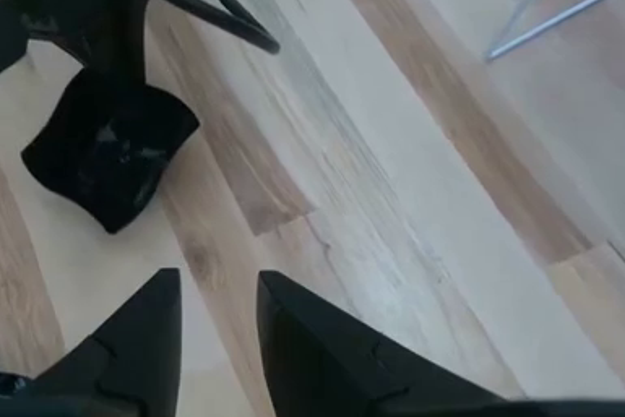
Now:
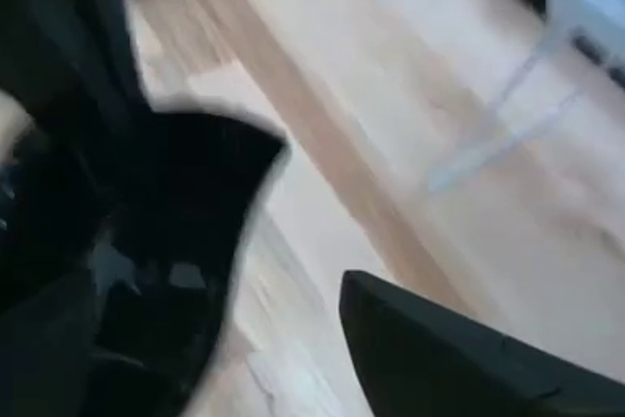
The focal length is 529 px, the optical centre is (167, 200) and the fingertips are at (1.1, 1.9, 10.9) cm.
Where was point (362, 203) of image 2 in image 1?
[423, 73]
